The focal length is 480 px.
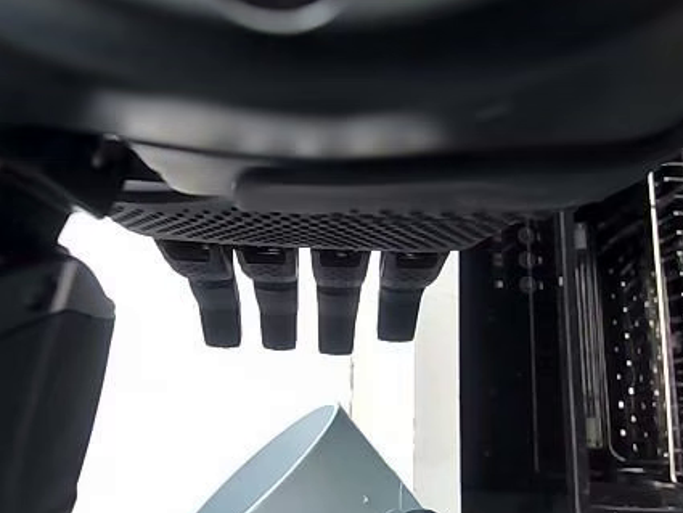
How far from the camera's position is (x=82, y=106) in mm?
51

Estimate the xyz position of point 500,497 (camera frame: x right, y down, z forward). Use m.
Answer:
(0.135, 0.204, 0.396)

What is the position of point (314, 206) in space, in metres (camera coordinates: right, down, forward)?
(-0.004, -0.006, 0.065)

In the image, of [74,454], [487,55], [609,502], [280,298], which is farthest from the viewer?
[609,502]

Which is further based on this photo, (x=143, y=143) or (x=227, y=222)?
(x=227, y=222)

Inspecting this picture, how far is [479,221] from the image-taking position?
0.269ft

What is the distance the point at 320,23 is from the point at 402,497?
158mm

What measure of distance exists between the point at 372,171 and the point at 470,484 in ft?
1.335

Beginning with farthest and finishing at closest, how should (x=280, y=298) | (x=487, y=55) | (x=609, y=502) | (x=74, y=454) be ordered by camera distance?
(x=609, y=502) → (x=280, y=298) → (x=74, y=454) → (x=487, y=55)

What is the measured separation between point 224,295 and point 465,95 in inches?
4.55

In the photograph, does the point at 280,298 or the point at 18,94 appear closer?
the point at 18,94

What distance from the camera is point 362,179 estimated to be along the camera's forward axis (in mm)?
61

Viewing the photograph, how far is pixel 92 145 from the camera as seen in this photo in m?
0.061

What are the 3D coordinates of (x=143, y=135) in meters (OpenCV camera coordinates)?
(-0.022, -0.013, 0.054)

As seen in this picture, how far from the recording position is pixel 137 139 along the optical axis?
0.055 meters

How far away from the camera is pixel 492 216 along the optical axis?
0.077 metres

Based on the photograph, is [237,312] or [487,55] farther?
[237,312]

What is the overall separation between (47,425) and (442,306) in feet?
1.283

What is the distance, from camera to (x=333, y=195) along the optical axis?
63 mm

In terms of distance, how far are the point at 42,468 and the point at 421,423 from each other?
37.5cm

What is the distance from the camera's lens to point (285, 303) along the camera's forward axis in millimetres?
158

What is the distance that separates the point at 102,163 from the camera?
0.207 feet
